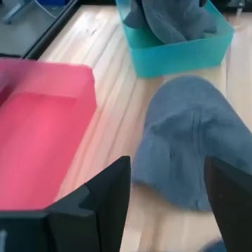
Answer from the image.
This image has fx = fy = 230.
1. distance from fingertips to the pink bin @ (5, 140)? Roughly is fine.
About 0.34 meters.
